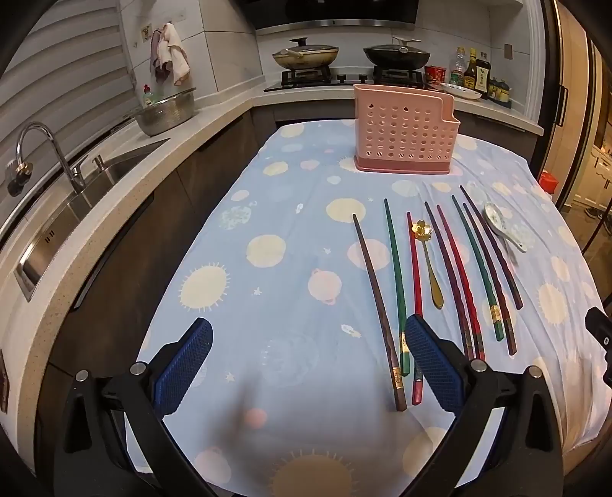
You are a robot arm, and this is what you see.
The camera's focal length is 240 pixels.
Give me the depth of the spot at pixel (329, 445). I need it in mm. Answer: 133
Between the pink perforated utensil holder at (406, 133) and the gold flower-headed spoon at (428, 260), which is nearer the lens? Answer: gold flower-headed spoon
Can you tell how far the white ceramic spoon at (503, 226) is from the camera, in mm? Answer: 258
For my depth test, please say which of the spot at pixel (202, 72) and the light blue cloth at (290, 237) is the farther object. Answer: spot at pixel (202, 72)
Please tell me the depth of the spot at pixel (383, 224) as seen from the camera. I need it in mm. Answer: 291
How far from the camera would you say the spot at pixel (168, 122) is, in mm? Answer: 636
